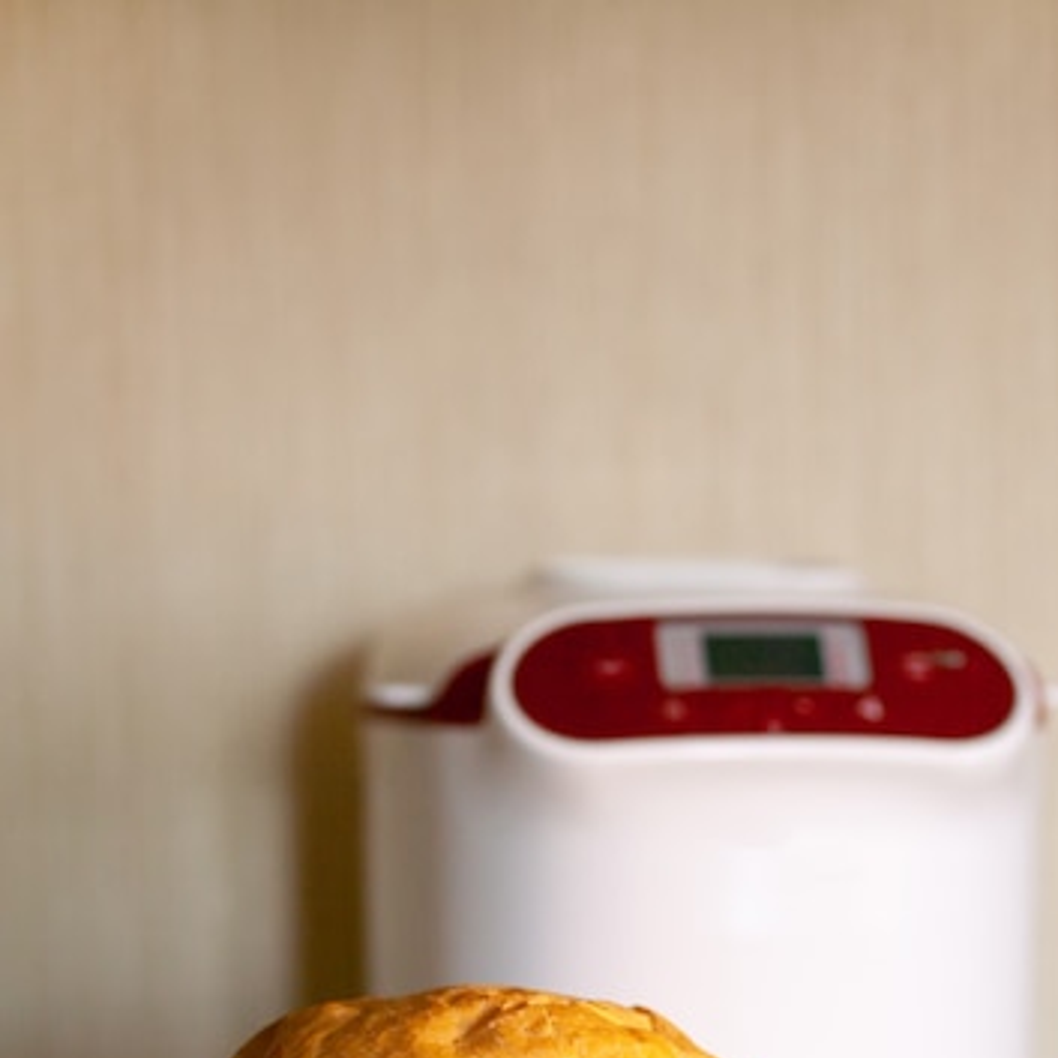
Tell me how far into the scene the bread maker machine sits, measured from the camera. In metres, please.
1.42 m.
Give me the depth of the red control panel @ [747, 681]. In metres, please.
1.42 m.
What depth would a depth sensor at the camera report for point [34, 984], in metres?
1.71 m.
what depth is the digital display screen @ [762, 651] at
In metres, please.
1.43 m.
From the camera's point of view, is point [121, 472] more than 0.9 m away? (yes/no)
Yes.
Find the distance between the digital display screen @ [762, 651] and the bread maker machine @ [753, 888]. In metres, please.
0.08 m.
How far is the red control panel @ [747, 681] to point [34, 984], in metres?
0.42 m.
What distance separates point [121, 472] from point [319, 840], in metres?
0.17 m.
